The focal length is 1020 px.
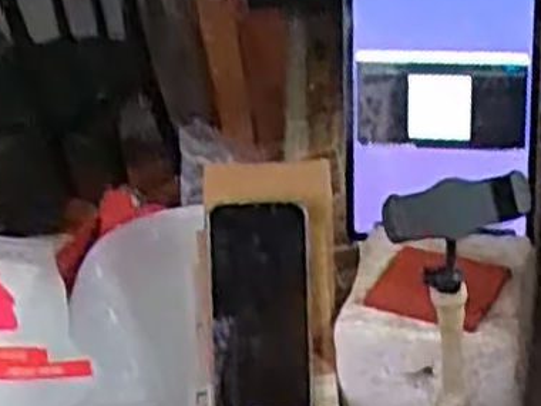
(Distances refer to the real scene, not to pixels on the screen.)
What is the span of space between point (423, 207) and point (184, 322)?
0.383m

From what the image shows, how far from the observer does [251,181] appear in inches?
32.06

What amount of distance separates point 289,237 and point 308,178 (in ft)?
0.203

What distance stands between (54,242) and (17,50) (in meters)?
1.845

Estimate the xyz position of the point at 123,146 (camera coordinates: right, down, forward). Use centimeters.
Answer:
(-39.1, -15.2, 281.9)

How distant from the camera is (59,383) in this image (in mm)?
821

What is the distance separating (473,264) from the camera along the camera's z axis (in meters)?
0.804

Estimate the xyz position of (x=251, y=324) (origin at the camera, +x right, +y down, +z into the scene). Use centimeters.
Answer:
(-1.6, 10.5, 88.6)

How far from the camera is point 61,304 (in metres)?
0.951

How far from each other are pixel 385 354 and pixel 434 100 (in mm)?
232

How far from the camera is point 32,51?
2.770 m

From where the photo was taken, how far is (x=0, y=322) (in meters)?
0.880

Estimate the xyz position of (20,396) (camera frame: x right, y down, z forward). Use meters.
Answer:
(-0.188, 0.147, 0.799)

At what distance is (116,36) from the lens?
104.06 inches

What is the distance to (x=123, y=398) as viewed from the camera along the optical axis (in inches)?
34.48

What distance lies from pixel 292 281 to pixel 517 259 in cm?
19.2

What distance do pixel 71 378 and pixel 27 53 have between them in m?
2.072

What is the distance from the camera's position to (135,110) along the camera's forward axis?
2719 millimetres
